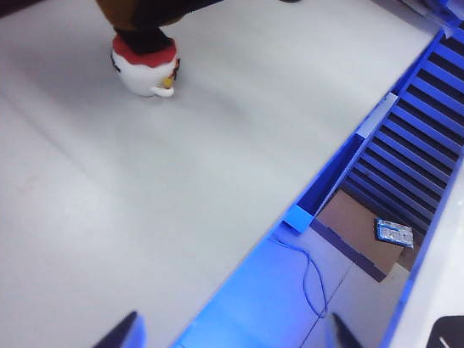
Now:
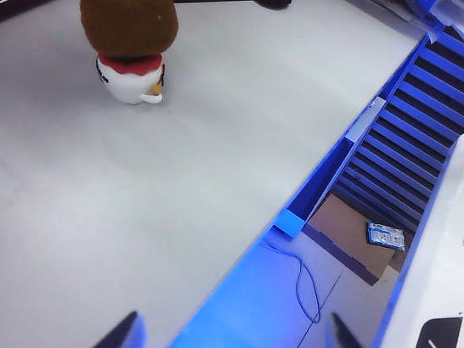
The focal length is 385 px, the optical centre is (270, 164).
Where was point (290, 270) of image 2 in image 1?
[297, 264]
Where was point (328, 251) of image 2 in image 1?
[336, 247]
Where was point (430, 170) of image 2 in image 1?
[440, 166]
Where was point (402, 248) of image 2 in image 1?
[411, 245]
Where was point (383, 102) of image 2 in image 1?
[395, 98]
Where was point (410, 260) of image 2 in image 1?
[422, 257]
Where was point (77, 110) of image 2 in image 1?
[91, 101]
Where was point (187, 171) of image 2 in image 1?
[199, 164]
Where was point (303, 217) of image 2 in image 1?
[312, 212]
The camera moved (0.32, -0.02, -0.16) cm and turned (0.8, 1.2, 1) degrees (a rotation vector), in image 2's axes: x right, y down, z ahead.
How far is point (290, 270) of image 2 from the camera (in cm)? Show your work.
In image 1: (297, 264)
Lens distortion: small
Without the rotation = (297, 264) rotated by (-0.8, -1.2, -1) degrees = (291, 269)
Parallax in x = 291 - 290 = 1 px, too small to triangulate
Depth by eye ≈ 116.8 cm
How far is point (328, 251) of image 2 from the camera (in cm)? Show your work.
In image 1: (336, 247)
Lens distortion: small
Without the rotation = (336, 247) rotated by (-0.8, -1.2, -1) degrees = (329, 251)
Parallax in x = 329 - 328 = 1 px, too small to triangulate
Depth by eye ≈ 124.6 cm
